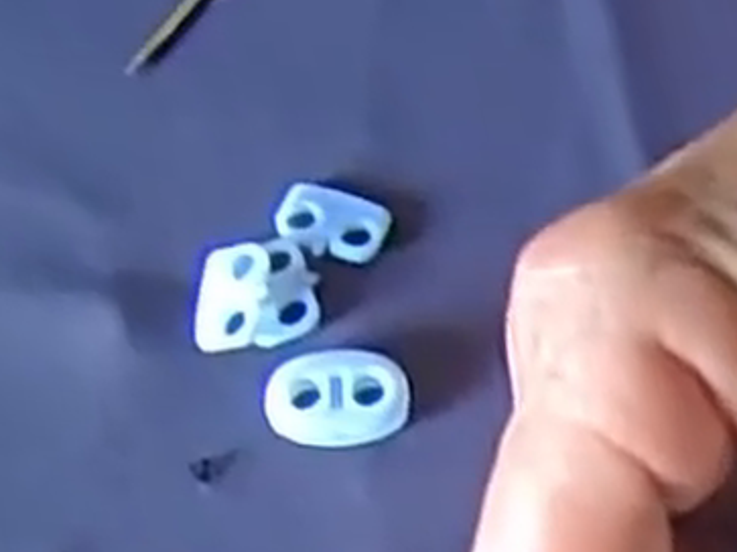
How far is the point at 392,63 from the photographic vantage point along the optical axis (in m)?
0.292

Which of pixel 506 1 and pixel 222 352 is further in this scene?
pixel 506 1

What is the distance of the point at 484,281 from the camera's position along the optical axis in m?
0.271

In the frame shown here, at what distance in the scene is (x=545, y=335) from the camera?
179mm

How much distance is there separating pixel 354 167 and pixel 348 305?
0.089 feet

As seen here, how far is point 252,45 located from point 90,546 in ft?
0.309

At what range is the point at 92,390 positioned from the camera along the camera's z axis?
26.9cm

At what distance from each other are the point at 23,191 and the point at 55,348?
3.0 cm

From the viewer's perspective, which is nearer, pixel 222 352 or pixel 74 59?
pixel 222 352

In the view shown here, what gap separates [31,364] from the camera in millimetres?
273

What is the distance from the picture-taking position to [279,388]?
0.261m

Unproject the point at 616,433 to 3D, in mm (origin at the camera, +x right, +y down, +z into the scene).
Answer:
(27, 17, 174)

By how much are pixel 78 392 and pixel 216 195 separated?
0.041 m

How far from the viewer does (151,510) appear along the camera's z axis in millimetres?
259

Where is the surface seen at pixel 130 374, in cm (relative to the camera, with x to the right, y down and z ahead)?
(-3.9, 1.6, 26.9)

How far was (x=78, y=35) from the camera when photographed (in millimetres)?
300

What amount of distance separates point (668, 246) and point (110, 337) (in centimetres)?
12.4

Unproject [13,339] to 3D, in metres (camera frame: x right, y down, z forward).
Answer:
(-0.059, 0.011, 0.275)

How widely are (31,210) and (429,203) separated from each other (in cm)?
6.8

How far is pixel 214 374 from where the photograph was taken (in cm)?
26.6
